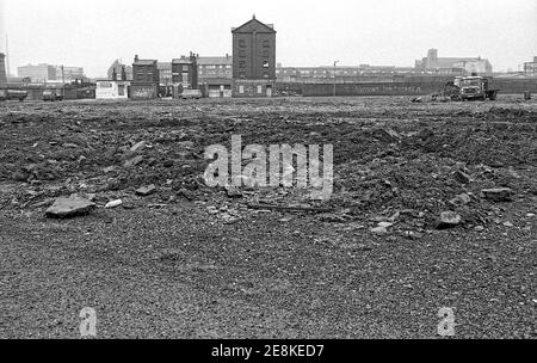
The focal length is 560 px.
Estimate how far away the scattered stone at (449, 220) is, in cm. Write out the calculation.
Opposite edges: (436, 221), (462, 217)
Real size ≈ 36.9 cm
Size in the image = √((462 - 436)² + (221 - 217)²) = 26 px
Distance = focal length · real size / size in the image = 560 · 36.9 / 26 = 794.8 cm
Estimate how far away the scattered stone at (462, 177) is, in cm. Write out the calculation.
Opposite edges: (455, 170), (469, 182)
Real size ≈ 33.2 cm
Size in the image = √((469 - 455)² + (182 - 170)²) = 18 px
Distance = focal length · real size / size in the image = 560 · 33.2 / 18 = 1032.9 cm
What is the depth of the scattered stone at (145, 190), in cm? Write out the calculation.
Opposite edges: (135, 192), (156, 188)
Real size ≈ 39.0 cm
Size in the image = √((156 - 135)² + (192 - 188)²) = 21 px
Distance = focal length · real size / size in the image = 560 · 39.0 / 21 = 1040.0 cm
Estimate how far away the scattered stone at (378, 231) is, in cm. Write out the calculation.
Opposite edges: (370, 230), (387, 230)
Real size ≈ 24.0 cm
Size in the image = 387 - 370 = 17 px
Distance = focal length · real size / size in the image = 560 · 24.0 / 17 = 790.6 cm
